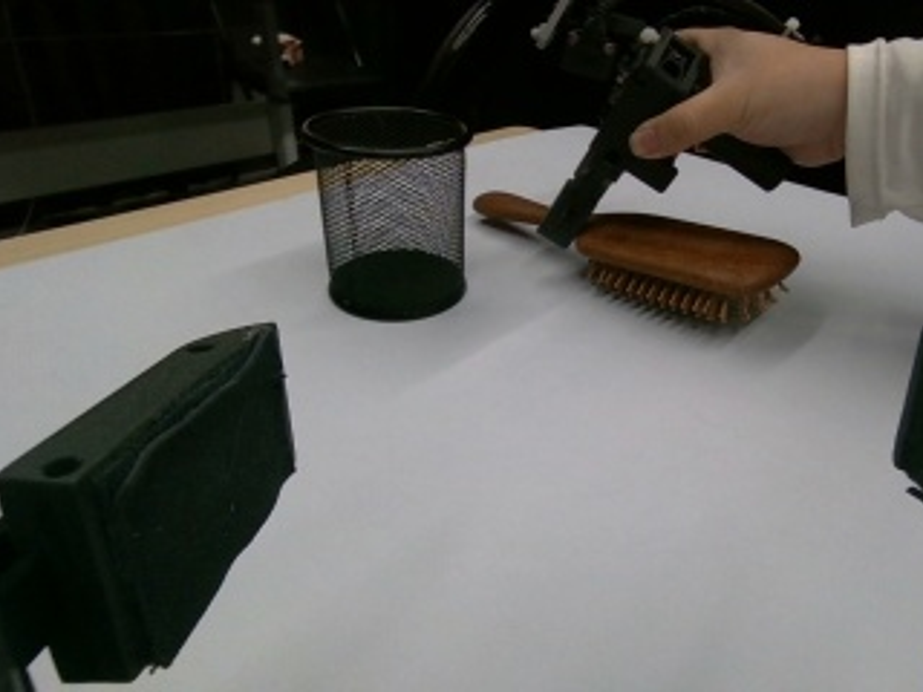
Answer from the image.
[request] Assuming the lens faces north, is the cup at (399, 154) east or west of the brown wooden paddle hairbrush at (687, 266)?
[A] east
[B] west
[reply] [B]
[request] With the photo rotated by two full turns, is the cup at (399, 154) to the left or right of the brown wooden paddle hairbrush at (687, 266)?
[A] left
[B] right
[reply] [A]
